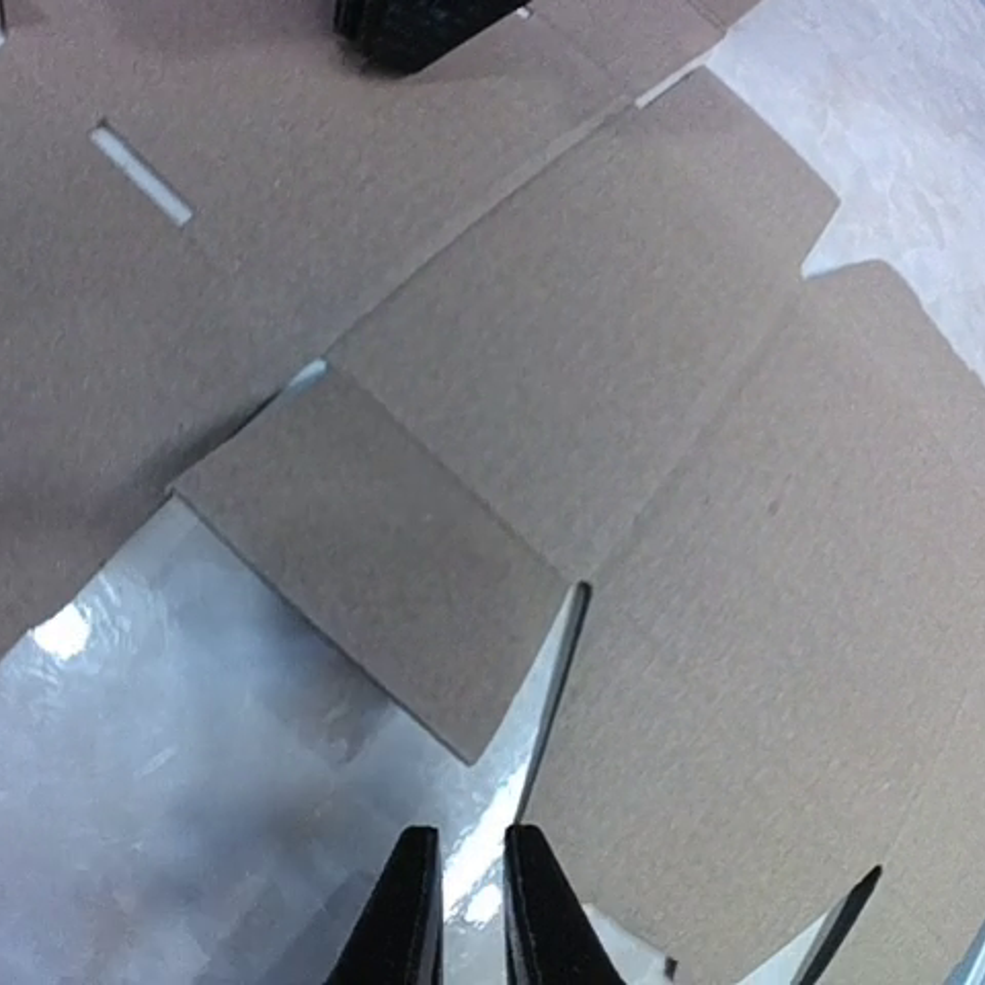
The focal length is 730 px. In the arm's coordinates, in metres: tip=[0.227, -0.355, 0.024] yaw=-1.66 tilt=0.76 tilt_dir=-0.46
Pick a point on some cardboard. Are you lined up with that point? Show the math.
Cardboard: pixel (351, 522)
Going straight down, the gripper lands at: (436, 829)
Gap right in the image: about -0.014 m
Gap up in the image: about 0.050 m
Image right, in the arm's axes = (cos(yaw), sin(yaw)) = (cos(-1.66), sin(-1.66)) = (-0.089, -0.996)
Image up, in the arm's axes = (-sin(yaw), cos(yaw)) = (0.996, -0.089)
Move = gap right * image right + gap up * image up = -0.014 * (-0.089, -0.996) + 0.050 * (0.996, -0.089) = (0.051, 0.009) m
Target = tip + move = (0.227, -0.355) + (0.051, 0.009) = (0.278, -0.346) m
Distance to move = sqrt(0.051^2 + 0.009^2) = 0.052 m
Lined up (within 0.02 m)? 0.052 >= 0.02, so no
